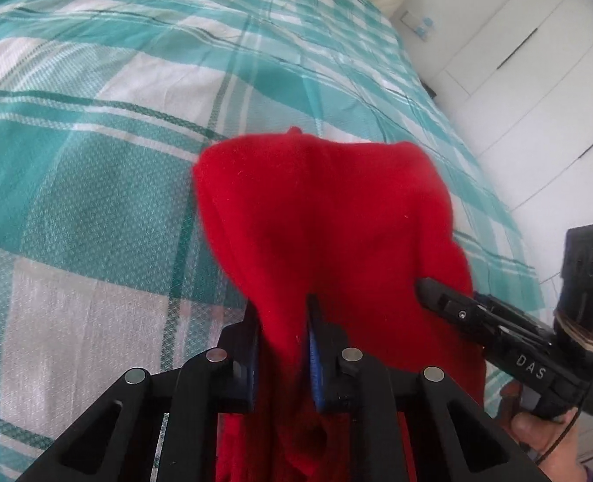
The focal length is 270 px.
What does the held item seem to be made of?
It seems to be made of a soft, fleece-like fabric.
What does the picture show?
A black gripper holds a piece of red cloth over a teal and white checked cover, with a hand and another black device marked DAS at the right.
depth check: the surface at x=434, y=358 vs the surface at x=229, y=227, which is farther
The surface at x=434, y=358.
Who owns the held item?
Can't tell from the photo.
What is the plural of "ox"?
Oxen.
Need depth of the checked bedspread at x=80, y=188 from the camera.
Approximately 9.1 centimeters.
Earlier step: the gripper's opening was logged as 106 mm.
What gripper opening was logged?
106 mm.
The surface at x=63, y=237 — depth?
Approximately 8.2 centimeters.
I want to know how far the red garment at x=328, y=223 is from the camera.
Approximately 13.7 centimeters.
